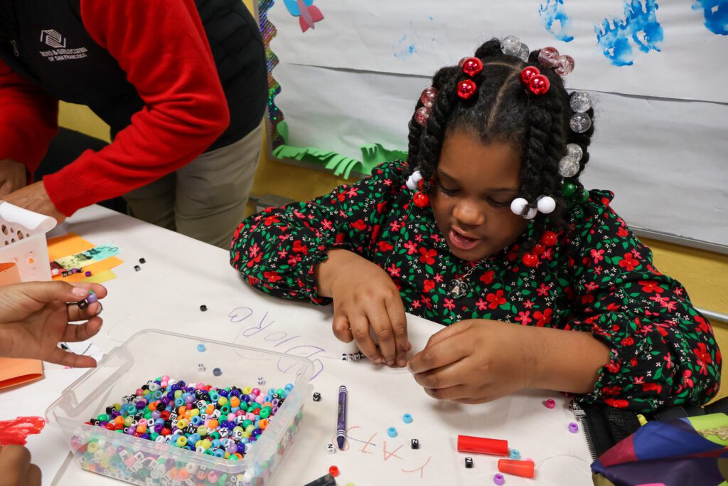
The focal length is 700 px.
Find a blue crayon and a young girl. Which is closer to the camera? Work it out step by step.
Blue crayon: at (341, 417), depth ≈ 66.1 cm
Young girl: at (493, 251), depth ≈ 76.2 cm
Compare the depths: 66.1 < 76.2
Closer to the camera: blue crayon
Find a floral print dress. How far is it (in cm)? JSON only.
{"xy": [500, 282], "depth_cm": 80.2}
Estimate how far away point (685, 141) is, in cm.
109.8
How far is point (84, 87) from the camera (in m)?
0.956
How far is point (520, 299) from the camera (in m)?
0.795
